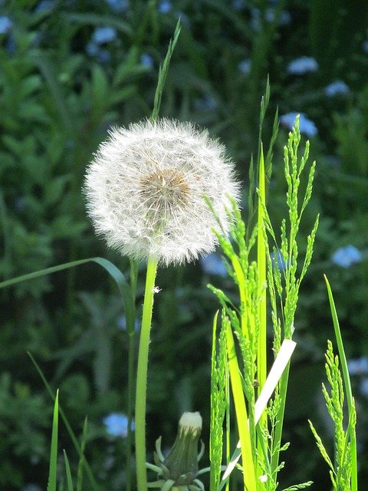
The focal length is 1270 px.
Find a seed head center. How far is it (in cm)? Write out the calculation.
Position in the image: (165, 191)
Edge pixels: (143, 200), (186, 181)
Size in the image = √((186 − 143)² + (200 − 181)²) = 47 px
Physical size ≈ 1.4 cm
Distance = focal length × physical size ÷ size in the image = 1270 × 1.4 ÷ 47 = 37.8 cm
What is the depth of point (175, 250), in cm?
38.7
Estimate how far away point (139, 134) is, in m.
0.41
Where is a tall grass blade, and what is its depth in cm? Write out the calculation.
Position in the image: (346, 386)
Edge pixels: (324, 275), (356, 490)
Size in the image = √((356 − 324)² + (490 − 275)²) = 217 px
Physical size ≈ 6.2 cm
Distance = focal length × physical size ÷ size in the image = 1270 × 6.2 ÷ 217 = 36.3 cm
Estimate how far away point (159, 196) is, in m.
0.38
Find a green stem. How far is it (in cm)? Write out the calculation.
Position in the image: (280, 420)
Edge pixels: (274, 478), (289, 361)
Size in the image = √((289 − 274)² + (478 − 361)²) = 118 px
Physical size ≈ 3.3 cm
Distance = focal length × physical size ÷ size in the image = 1270 × 3.3 ÷ 118 = 35.5 cm
